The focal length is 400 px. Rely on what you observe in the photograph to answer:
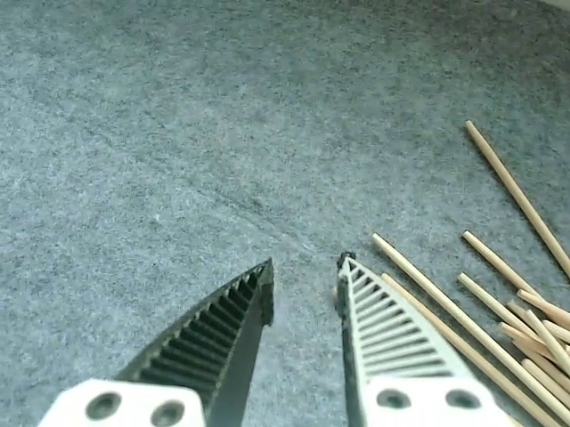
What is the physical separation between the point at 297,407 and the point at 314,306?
50mm

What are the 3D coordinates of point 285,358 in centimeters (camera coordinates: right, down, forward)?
(0.0, 7.4, 20.6)

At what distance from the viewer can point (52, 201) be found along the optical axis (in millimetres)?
239

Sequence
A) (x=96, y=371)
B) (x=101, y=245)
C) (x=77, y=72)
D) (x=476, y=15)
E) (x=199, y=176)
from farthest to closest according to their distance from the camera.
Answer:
(x=476, y=15) > (x=77, y=72) > (x=199, y=176) > (x=101, y=245) > (x=96, y=371)

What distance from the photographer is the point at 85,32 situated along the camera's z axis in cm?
30.2

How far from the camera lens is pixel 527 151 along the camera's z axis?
0.894 feet

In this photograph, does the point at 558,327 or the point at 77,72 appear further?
the point at 77,72

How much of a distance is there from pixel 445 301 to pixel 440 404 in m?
0.157

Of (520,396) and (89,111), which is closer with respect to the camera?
(520,396)

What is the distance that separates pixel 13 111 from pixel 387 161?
249 millimetres

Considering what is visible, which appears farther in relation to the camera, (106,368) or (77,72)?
(77,72)

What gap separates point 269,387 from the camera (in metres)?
0.199

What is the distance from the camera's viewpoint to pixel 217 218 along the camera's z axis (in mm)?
240

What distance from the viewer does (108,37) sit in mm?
301

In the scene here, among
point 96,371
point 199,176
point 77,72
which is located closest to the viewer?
point 96,371

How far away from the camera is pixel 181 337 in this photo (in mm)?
96

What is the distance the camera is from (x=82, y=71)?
0.285m

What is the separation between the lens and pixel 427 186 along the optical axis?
25.7 cm

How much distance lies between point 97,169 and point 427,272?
208 millimetres

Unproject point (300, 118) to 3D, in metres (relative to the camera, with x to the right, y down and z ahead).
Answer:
(0.011, -0.065, 0.276)

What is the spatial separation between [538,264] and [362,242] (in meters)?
0.103

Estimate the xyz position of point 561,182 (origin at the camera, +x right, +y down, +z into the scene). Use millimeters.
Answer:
(180, -20, 262)

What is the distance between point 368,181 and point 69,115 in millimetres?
202
